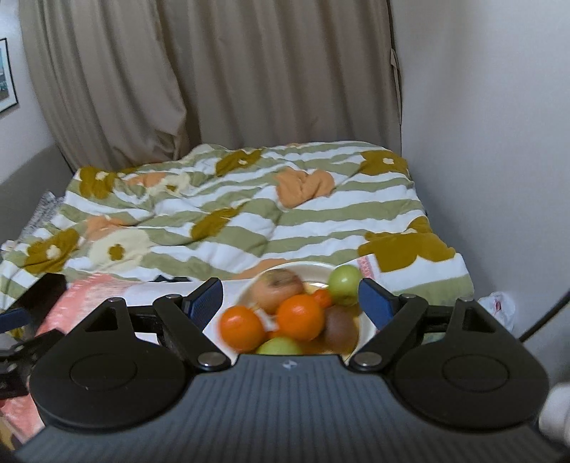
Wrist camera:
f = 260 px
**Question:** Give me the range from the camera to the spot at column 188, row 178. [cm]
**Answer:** about 115.0 cm

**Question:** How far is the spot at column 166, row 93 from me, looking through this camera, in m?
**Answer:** about 1.158 m

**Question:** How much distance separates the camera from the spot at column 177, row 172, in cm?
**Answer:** about 121.0 cm

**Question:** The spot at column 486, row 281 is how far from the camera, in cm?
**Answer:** about 64.9 cm

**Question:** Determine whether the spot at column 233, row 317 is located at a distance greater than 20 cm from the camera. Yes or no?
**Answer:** yes

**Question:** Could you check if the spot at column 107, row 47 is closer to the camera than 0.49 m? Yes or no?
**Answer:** no

